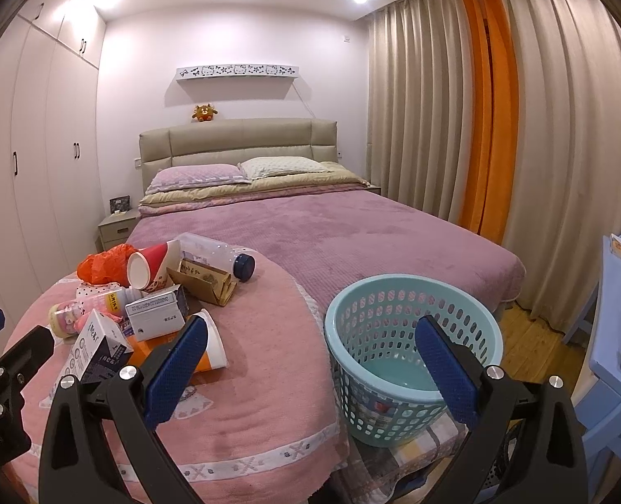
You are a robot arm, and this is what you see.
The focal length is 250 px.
Of the two, the spot at (500, 147) and the spot at (398, 370), the farther is the spot at (500, 147).
The spot at (445, 357) sits 8 cm from the camera.
As the crow flies, the spot at (398, 370) to the spot at (366, 427) is 18 cm.
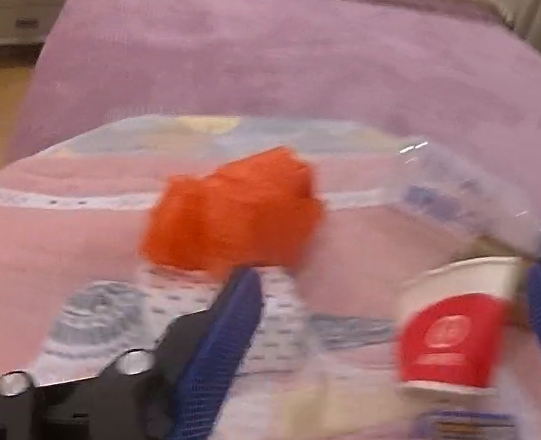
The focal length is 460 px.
Of the two, the spot at (374, 168) and the spot at (221, 437), the farther is the spot at (374, 168).
The spot at (409, 260) sits 32 cm from the camera.
As the crow flies, the spot at (83, 256) to the spot at (84, 369) is 8 cm.
